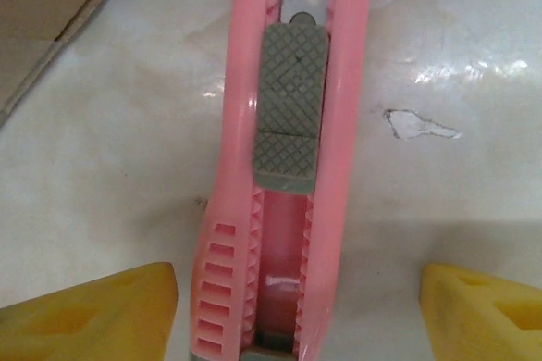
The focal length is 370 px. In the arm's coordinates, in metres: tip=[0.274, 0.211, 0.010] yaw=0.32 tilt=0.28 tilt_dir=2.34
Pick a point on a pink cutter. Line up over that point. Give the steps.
Pink cutter: pixel (264, 282)
Where the gripper would land: (298, 280)
Error right in the picture ≈ -0.009 m
Error up in the picture ≈ 0.000 m
Picture right, in the arm's axes = (cos(yaw), sin(yaw)) = (cos(0.32), sin(0.32)) = (0.949, 0.315)
Picture up, in the arm's axes = (-sin(yaw), cos(yaw)) = (-0.315, 0.949)
Move = error right × picture right + error up × picture up = -0.009 × (0.949, 0.315) + 0.000 × (-0.315, 0.949) = (-0.009, -0.003) m
Goal = tip + move = (0.274, 0.211) + (-0.009, -0.003) = (0.265, 0.208) m
Length of the move = √((-0.009)² + (-0.003)²) = 0.009 m
Lined up to begin with (within 0.02 m)? 0.009 < 0.02, so yes
